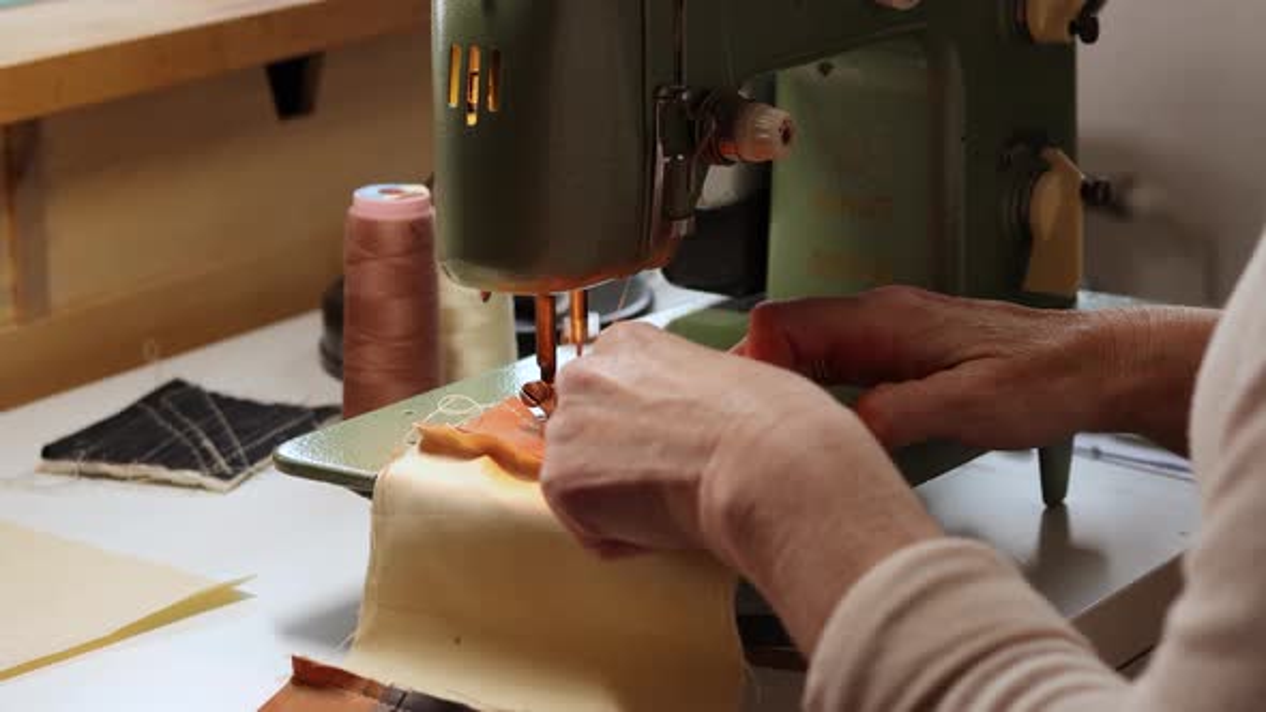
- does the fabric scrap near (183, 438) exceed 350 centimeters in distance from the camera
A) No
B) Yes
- A
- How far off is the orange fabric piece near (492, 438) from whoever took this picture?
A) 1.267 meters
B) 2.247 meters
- A
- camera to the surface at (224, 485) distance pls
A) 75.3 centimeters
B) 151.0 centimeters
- B
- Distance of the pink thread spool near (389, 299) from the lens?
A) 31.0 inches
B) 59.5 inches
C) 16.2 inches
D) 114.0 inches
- B
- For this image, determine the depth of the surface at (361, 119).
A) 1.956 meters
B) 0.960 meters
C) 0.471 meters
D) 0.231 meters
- A
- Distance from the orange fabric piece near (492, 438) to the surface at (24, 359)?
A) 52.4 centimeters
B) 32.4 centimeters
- A
